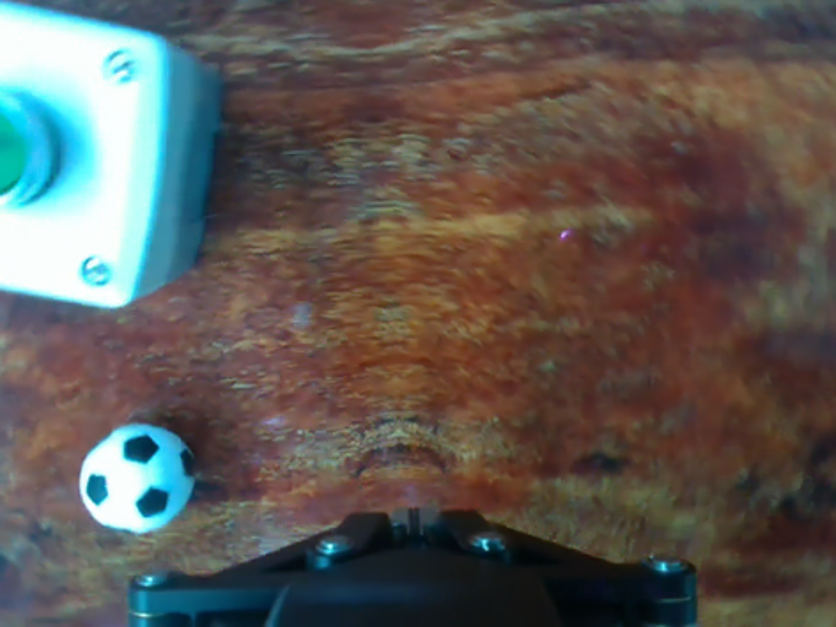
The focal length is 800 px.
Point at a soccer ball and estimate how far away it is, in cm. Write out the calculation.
Position in the image: (135, 475)
Edges: (84, 464), (192, 491)
Apparent span = sqrt((192 - 84)**2 + (491 - 464)**2) = 111 px
Actual span ~ 3.5 cm
Depth = focal length * actual span / apparent span = 800 * 3.5 / 111 = 25.2 cm
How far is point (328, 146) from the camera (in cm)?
27.3
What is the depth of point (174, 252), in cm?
24.0
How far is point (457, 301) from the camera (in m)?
0.285
